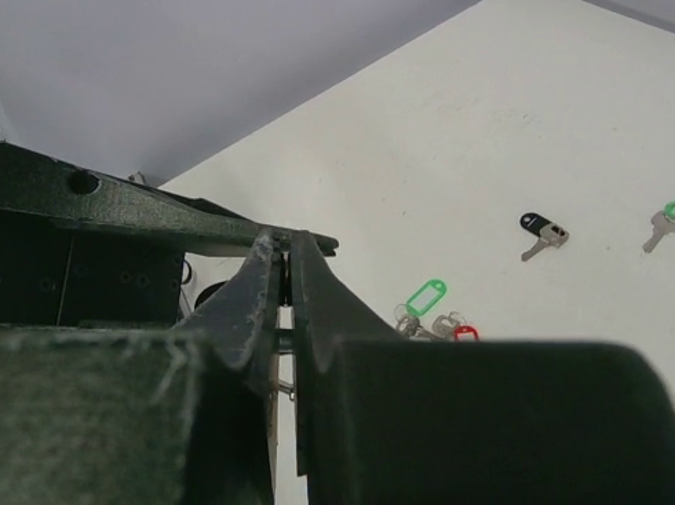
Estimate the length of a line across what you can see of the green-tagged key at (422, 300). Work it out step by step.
Physical size ≈ 4.6 cm
Edges: (410, 313), (441, 282)
Size in the image = √((441 - 410)² + (313 - 282)²) = 44 px
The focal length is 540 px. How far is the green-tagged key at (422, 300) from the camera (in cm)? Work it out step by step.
Distance from the camera = focal length × physical size / size in the image = 540 × 4.6 / 44 = 56.5 cm
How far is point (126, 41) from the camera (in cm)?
74.1
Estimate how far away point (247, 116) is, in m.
0.889
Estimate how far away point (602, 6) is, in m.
0.772
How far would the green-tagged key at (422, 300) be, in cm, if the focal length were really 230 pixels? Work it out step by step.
Distance from the camera = focal length × physical size / size in the image = 230 × 4.6 / 44 = 24.0 cm
